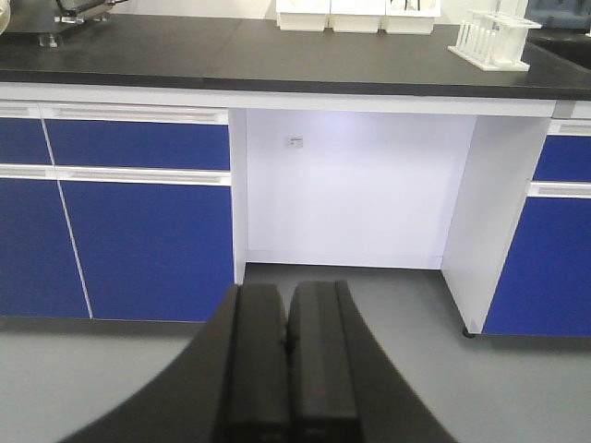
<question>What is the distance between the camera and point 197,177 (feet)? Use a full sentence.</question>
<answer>Point 197,177 lies at roughly 3.4 ft from the camera.</answer>
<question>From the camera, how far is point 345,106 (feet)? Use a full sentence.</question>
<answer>Along the camera's viewing axis, point 345,106 is 3.0 ft out.</answer>
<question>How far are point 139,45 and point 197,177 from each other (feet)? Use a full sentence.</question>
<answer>The straight-line distance between point 139,45 and point 197,177 is 1.2 ft.</answer>
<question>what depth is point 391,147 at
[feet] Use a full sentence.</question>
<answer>Looking through the camera, point 391,147 is about 4.4 ft away.</answer>
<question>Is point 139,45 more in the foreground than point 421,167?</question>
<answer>yes</answer>
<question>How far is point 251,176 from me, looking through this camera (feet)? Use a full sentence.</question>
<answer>The distance from the camera to point 251,176 is 4.5 ft.</answer>
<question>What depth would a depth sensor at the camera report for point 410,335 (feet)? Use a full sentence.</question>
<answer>The distance from the camera to point 410,335 comes out to 4.1 ft.</answer>
